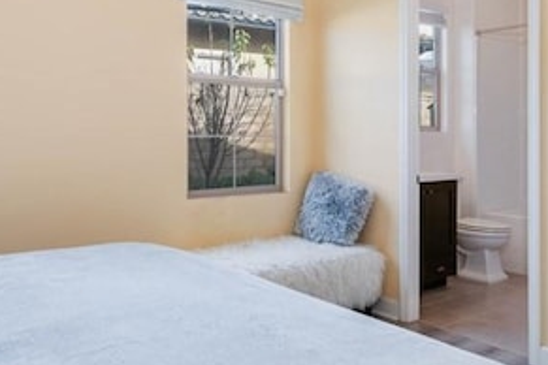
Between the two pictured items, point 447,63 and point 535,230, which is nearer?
point 535,230

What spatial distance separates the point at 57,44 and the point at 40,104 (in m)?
0.33

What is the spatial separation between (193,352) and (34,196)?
6.37 ft

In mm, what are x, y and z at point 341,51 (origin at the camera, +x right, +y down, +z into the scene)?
(465, -916, 3808)

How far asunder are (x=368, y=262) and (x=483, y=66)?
7.93 feet

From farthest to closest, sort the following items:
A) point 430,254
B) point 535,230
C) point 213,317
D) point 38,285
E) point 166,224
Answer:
point 430,254, point 166,224, point 535,230, point 38,285, point 213,317

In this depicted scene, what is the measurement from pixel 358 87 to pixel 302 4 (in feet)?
2.38

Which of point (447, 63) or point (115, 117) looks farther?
point (447, 63)

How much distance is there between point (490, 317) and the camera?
3689mm

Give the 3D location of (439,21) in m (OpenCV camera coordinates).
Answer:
(1.50, -1.48, 4.99)

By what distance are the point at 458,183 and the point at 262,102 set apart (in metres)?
1.94

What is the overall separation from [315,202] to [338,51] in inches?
41.4

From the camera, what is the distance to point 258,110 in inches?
152

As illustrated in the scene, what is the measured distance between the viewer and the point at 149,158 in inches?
129

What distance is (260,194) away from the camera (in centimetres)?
381

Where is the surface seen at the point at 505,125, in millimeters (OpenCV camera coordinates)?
(2031, -525, 4953)

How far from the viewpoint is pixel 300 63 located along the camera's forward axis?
3927 mm

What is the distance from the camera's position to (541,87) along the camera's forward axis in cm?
274

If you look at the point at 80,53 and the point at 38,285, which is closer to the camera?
the point at 38,285

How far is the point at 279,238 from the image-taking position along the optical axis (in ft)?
12.5

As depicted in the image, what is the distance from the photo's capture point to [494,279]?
455 centimetres

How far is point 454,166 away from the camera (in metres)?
5.14

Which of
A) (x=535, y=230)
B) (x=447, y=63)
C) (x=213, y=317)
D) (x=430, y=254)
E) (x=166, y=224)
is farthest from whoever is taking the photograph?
(x=447, y=63)
